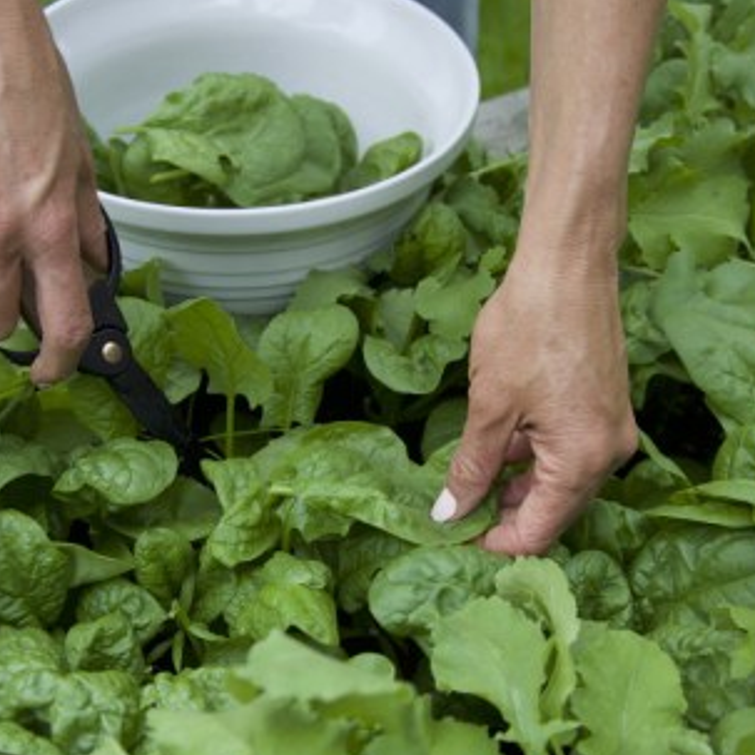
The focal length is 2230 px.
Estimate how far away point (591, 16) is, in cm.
107.2
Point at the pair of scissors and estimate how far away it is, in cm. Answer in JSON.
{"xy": [95, 352], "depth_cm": 110.5}
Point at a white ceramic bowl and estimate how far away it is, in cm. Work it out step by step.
Location: (297, 56)
Opposite edges: (63, 56), (457, 150)
Size in the image = √((457 − 63)² + (150 − 56)²) = 405 px
Actual size ≈ 24.4 cm
Depth = focal length × actual size / size in the image = 2230 × 24.4 / 405 = 134.4 cm
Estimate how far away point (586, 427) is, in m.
1.07
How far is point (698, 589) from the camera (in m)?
1.09
